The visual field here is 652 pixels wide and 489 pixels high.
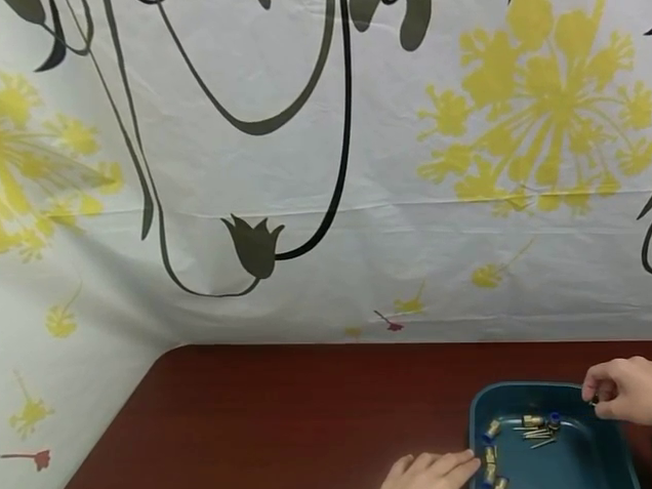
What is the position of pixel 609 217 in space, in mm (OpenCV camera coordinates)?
(323, -38, 515)

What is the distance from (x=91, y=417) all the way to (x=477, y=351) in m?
0.53

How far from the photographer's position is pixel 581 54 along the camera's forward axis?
42.7 centimetres

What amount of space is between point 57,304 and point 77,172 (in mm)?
174

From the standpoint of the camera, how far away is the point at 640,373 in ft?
1.29

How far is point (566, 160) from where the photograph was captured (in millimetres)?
487

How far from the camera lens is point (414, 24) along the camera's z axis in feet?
1.47

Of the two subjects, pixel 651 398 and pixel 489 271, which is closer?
pixel 651 398

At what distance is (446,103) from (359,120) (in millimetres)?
88

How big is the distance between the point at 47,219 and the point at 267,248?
0.24m

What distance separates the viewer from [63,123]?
0.59 meters

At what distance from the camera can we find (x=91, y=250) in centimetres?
66.5

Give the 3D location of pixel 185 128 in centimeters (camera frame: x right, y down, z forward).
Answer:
(-13.5, -12.6, 54.2)

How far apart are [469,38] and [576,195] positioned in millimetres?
216

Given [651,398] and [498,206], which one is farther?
[498,206]

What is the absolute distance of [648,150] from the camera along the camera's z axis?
1.518 ft

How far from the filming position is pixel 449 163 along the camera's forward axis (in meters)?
0.51

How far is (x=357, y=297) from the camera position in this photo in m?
0.66

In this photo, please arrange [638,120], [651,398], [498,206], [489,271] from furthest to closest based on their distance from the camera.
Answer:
[489,271] > [498,206] > [638,120] > [651,398]

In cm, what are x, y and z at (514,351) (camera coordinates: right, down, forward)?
(28.5, 18.0, 70.0)

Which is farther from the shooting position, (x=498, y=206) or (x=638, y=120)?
(x=498, y=206)

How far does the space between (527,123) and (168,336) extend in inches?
24.15

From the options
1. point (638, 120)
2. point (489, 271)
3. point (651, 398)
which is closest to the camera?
point (651, 398)
